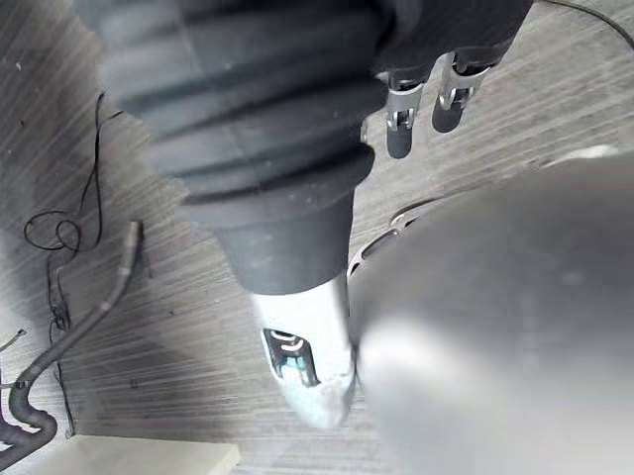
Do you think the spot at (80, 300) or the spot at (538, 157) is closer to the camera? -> the spot at (538, 157)
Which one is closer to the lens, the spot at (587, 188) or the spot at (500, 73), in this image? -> the spot at (587, 188)
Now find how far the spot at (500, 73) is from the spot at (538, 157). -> 151 mm
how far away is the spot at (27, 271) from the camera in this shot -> 1132 mm
